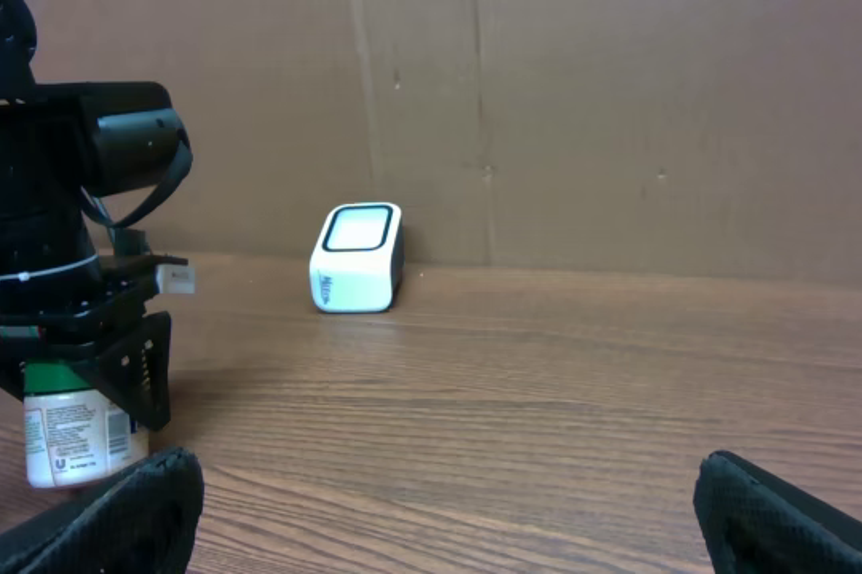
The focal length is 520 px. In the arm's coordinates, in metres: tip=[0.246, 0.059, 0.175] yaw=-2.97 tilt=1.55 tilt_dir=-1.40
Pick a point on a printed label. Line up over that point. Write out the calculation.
Printed label: at (72, 434)
Going straight down, the gripper lands: below the image
Error right in the image ≈ -0.243 m
Error up in the image ≈ 0.172 m
Image right, in the arm's axes = (cos(yaw), sin(yaw)) = (cos(-2.97), sin(-2.97)) = (-0.985, -0.171)
Image up, in the arm's axes = (-sin(yaw), cos(yaw)) = (0.171, -0.985)
Move = error right × image right + error up × image up = -0.243 × (-0.985, -0.171) + 0.172 × (0.171, -0.985) = (0.269, -0.128) m
New position = tip + move = (0.246, 0.059) + (0.269, -0.128) = (0.515, -0.069) m
Distance to move = √(0.269² + (-0.128)²) = 0.298 m
Lined up before moving (within 0.02 m)? 0.298 ≥ 0.02, so no
